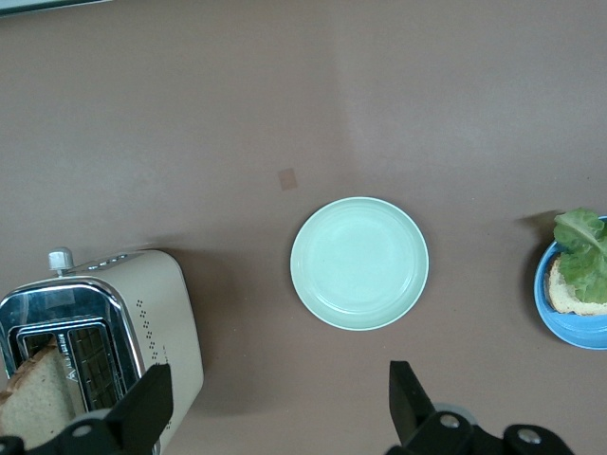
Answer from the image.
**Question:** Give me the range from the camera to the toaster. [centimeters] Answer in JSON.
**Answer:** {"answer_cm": 39.3}

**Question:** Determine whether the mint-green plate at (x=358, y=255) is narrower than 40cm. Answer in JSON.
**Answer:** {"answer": true}

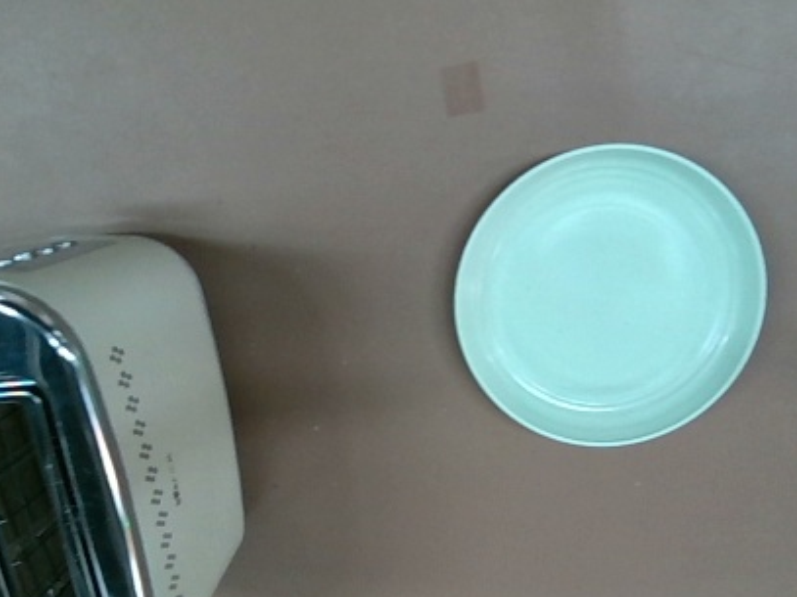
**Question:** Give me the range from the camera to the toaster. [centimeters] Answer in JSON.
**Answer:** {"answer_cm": 34.1}

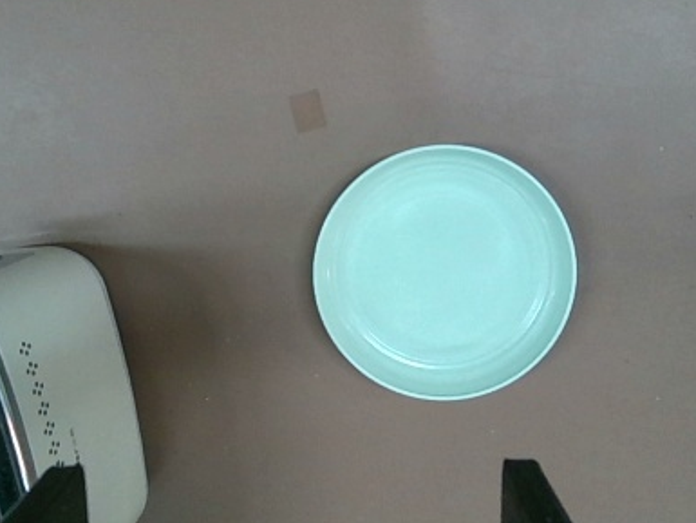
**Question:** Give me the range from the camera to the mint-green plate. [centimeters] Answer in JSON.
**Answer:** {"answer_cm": 54.7}

